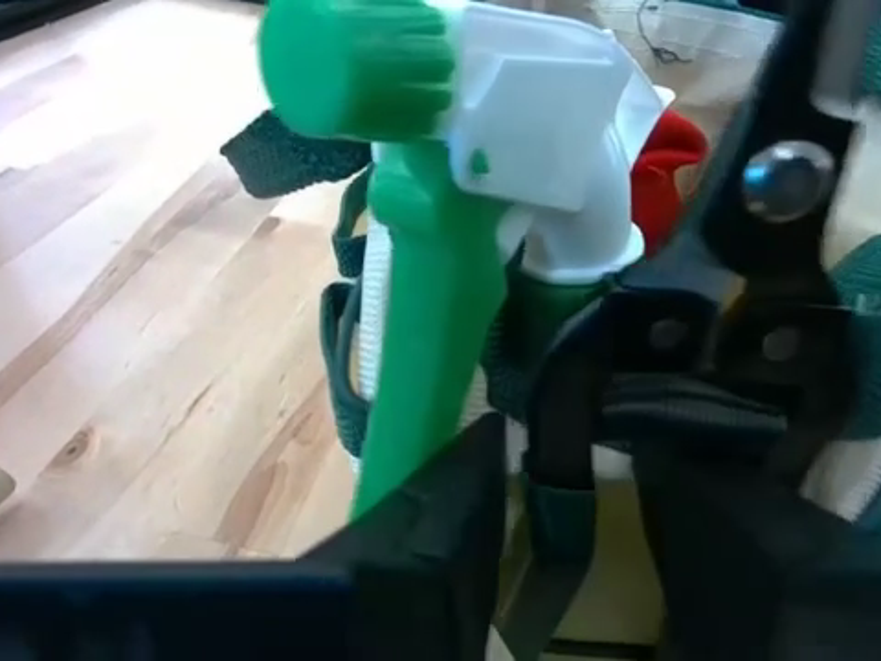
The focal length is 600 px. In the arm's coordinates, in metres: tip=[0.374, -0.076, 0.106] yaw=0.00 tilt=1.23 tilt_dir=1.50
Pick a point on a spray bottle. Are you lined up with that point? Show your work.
Spray bottle: pixel (408, 276)
Going straight down, the gripper lands at: (574, 439)
Offset right in the image ~ -0.031 m
Offset up in the image ~ -0.005 m (measured parallel to the ground, though from here the point appears above the landing spot)
Image right, in the arm's axes = (cos(yaw), sin(yaw)) = (cos(0.00), sin(0.00)) = (1.000, 0.000)
Image up, in the arm's axes = (-sin(yaw), cos(yaw)) = (0.000, 1.000)
Move = offset right * image right + offset up * image up = -0.031 * (1.000, 0.000) + (-0.005) * (0.000, 1.000) = (-0.031, -0.005) m
New position = tip + move = (0.374, -0.076) + (-0.031, -0.005) = (0.343, -0.081) m
Length of the move = sqrt((-0.031)**2 + (-0.005)**2) = 0.031 m
Lined up (within 0.02 m)? 0.031 >= 0.02, so no
